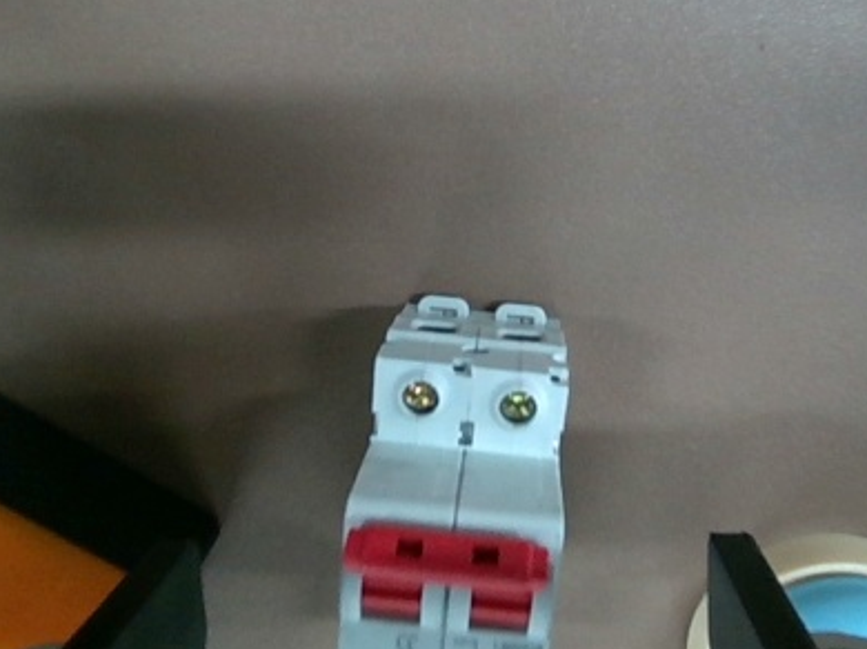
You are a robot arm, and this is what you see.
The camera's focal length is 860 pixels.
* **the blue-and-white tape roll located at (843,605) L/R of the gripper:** right
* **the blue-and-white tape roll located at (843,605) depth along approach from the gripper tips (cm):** 1.8
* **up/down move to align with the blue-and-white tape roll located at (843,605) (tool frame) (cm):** down 2.2
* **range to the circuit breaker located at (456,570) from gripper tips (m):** 0.036
